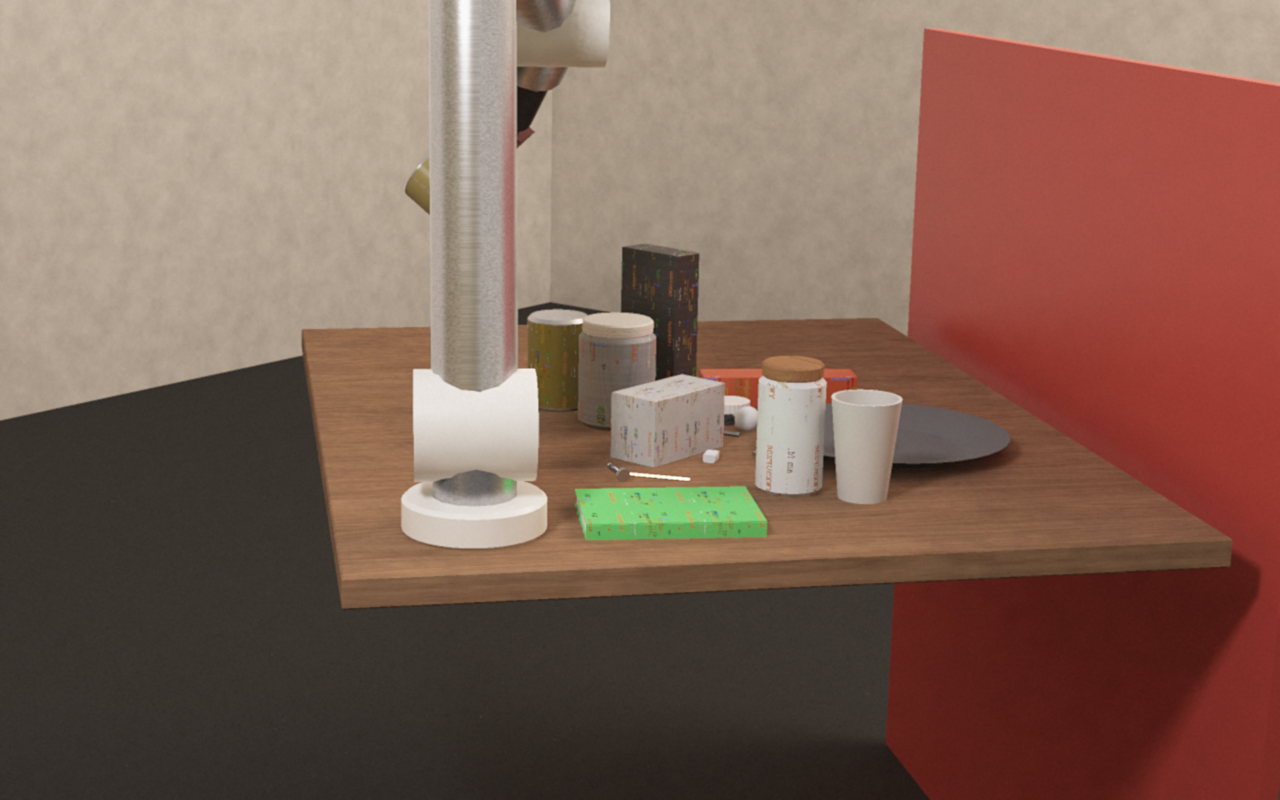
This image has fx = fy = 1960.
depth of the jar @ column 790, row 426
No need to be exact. Maybe 6 ft.
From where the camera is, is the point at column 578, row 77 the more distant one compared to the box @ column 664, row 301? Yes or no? Yes.
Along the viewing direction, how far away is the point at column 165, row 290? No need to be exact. Around 17 ft.
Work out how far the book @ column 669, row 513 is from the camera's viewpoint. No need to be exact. Around 6 ft.
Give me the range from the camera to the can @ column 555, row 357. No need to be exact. It's about 7 ft away.
